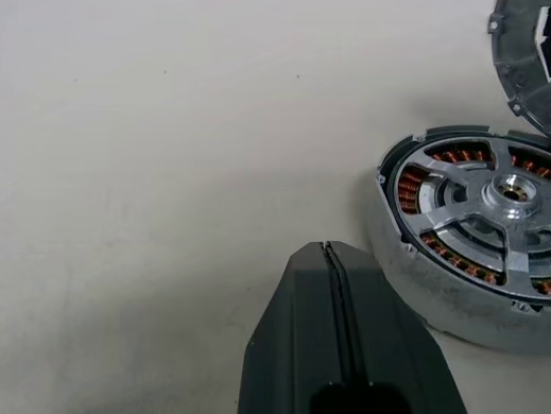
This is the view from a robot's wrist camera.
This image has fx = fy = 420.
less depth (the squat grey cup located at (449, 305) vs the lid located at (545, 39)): the squat grey cup
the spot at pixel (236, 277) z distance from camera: 151 mm
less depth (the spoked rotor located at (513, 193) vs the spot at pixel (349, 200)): the spoked rotor located at (513, 193)
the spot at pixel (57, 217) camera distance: 177 mm
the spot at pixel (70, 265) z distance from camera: 158 mm
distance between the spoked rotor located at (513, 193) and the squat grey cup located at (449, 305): 49 mm
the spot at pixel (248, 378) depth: 62 mm
